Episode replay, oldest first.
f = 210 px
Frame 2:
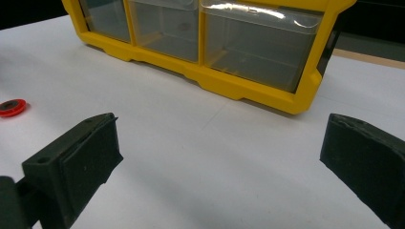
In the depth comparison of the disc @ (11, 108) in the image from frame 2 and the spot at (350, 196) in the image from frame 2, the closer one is the spot at (350, 196) in the image from frame 2.
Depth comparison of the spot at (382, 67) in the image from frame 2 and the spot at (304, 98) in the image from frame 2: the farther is the spot at (382, 67) in the image from frame 2.
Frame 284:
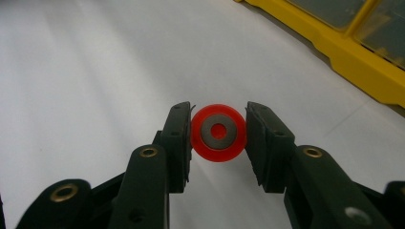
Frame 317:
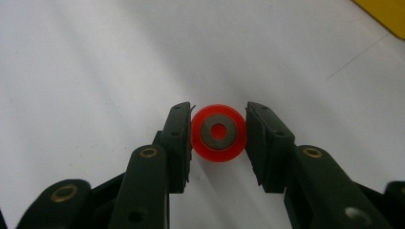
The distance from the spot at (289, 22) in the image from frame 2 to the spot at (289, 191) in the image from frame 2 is 14.1 centimetres.
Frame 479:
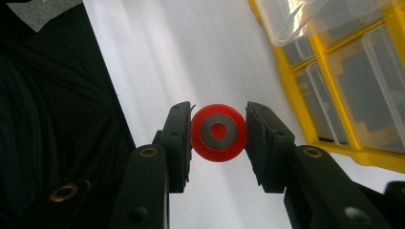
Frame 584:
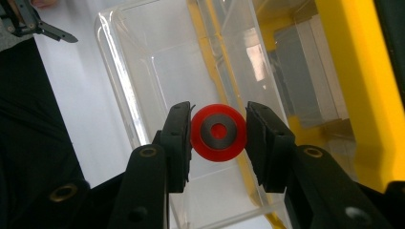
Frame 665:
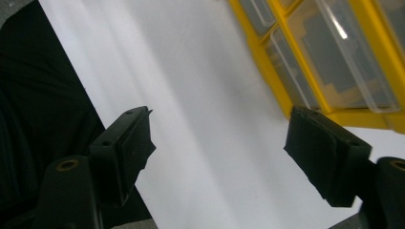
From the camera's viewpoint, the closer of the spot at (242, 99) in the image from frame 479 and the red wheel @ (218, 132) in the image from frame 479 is the red wheel @ (218, 132) in the image from frame 479.
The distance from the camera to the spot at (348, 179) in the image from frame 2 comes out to 7.8 centimetres.
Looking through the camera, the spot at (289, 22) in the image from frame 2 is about 17.7 centimetres away.
